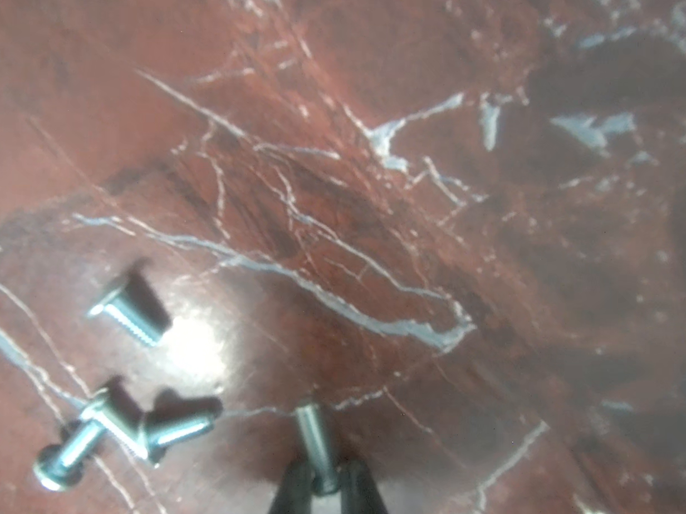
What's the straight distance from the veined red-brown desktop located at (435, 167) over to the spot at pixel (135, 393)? ~86 millimetres
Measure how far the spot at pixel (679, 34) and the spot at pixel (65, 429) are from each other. Straight line: 161 millimetres.
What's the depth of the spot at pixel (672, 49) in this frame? Somewhere near 80 millimetres.
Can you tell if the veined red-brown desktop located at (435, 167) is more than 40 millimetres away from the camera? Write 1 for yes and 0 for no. 1
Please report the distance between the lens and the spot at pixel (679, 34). Looks like 79 millimetres.
